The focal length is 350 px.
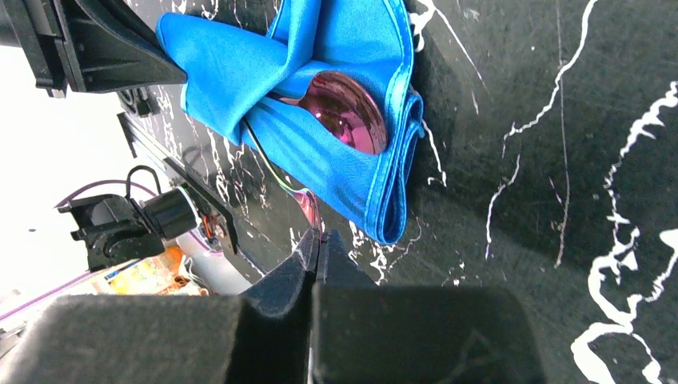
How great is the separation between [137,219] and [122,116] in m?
0.321

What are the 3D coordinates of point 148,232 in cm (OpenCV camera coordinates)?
(-23.5, 4.5, 42.4)

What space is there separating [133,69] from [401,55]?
0.759 ft

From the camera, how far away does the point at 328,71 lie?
156mm

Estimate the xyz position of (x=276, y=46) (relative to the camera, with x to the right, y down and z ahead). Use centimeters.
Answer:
(-3.5, -8.3, 19.2)

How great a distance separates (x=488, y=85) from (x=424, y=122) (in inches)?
1.30

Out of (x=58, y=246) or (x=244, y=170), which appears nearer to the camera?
(x=244, y=170)

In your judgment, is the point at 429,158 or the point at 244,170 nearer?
the point at 429,158

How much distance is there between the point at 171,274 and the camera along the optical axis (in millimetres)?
750

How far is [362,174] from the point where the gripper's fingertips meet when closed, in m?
0.042

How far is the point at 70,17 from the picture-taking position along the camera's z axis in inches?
9.04

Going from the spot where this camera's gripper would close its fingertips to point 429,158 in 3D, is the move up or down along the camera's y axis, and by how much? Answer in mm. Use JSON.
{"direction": "up", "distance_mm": 35}

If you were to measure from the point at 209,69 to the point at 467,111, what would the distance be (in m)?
0.183

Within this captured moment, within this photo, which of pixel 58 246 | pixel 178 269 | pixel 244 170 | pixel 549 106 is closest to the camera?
pixel 549 106

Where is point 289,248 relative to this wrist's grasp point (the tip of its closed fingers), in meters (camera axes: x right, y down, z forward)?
(-0.039, 0.032, 0.175)

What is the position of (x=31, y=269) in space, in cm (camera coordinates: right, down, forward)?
(-33.2, 7.9, 36.9)

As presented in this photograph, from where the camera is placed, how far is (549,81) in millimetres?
111

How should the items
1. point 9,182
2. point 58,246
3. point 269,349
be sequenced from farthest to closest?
point 9,182 > point 58,246 > point 269,349

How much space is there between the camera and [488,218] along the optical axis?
5.92 inches

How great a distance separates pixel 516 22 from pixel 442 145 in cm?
5.5

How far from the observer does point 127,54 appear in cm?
26.1

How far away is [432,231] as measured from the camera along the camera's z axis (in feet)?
0.587

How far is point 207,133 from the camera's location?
0.357 meters

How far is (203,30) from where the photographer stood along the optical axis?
0.234 m

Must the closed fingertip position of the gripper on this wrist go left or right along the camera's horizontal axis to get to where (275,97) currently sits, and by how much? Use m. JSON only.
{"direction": "left", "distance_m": 0.030}

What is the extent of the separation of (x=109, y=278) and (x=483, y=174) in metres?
0.814
